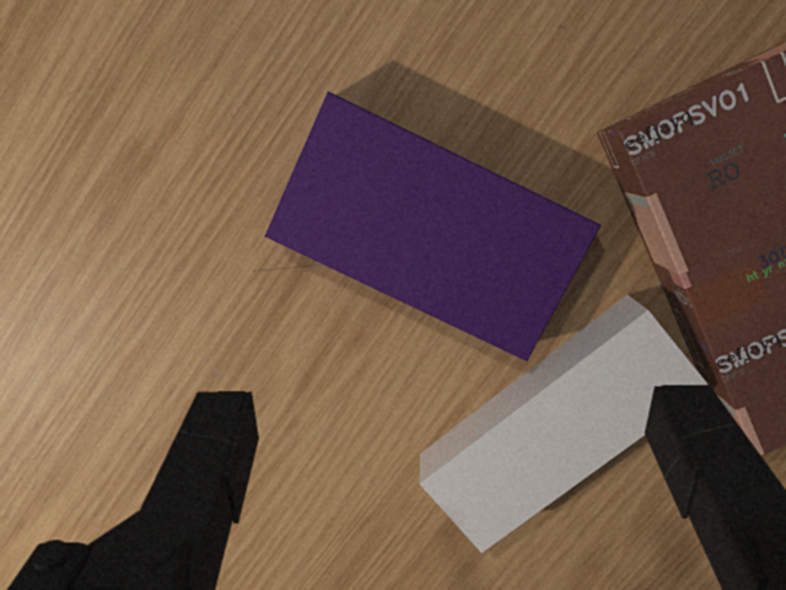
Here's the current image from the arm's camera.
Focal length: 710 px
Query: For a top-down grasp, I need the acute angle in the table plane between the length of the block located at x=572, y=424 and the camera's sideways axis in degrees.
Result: 40 deg.
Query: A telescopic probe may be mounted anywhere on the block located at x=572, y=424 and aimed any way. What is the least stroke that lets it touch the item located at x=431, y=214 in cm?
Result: 1 centimeter.
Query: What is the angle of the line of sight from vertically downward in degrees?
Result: 12 deg.
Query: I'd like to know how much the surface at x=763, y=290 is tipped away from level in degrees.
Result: 0 deg.
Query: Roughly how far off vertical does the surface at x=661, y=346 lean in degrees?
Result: 90 deg.
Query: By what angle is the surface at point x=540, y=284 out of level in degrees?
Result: 0 deg.
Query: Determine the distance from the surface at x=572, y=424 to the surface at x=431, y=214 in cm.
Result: 11 centimeters.
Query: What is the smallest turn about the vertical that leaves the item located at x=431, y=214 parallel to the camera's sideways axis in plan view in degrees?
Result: 25 deg.
